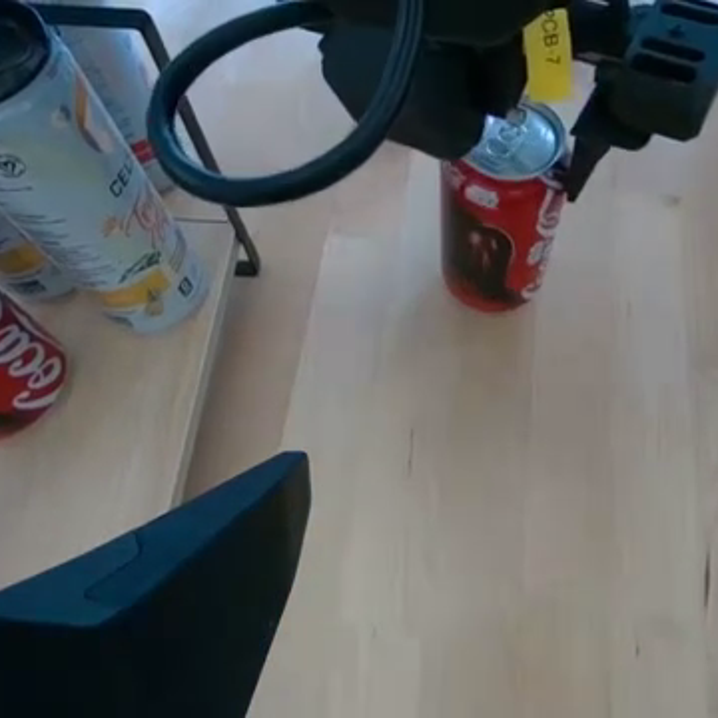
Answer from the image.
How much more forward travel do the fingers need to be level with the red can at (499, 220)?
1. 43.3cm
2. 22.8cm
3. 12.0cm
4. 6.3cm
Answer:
2. 22.8cm
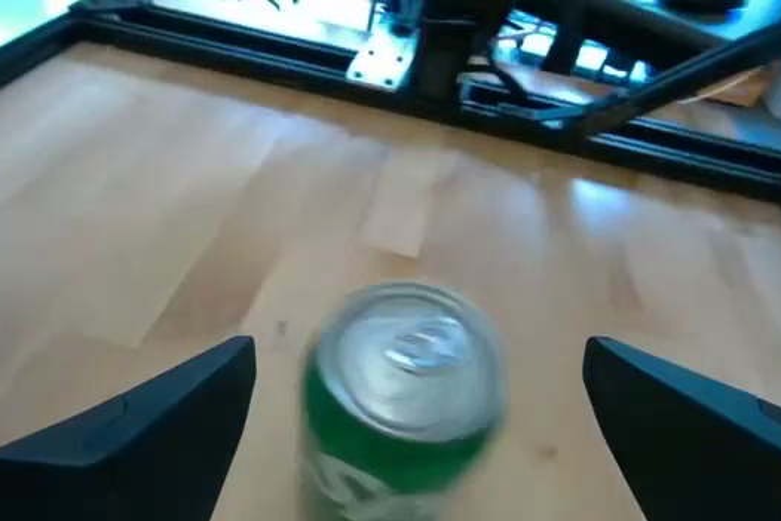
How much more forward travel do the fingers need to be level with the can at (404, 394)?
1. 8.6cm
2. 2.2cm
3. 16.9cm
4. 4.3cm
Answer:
2. 2.2cm
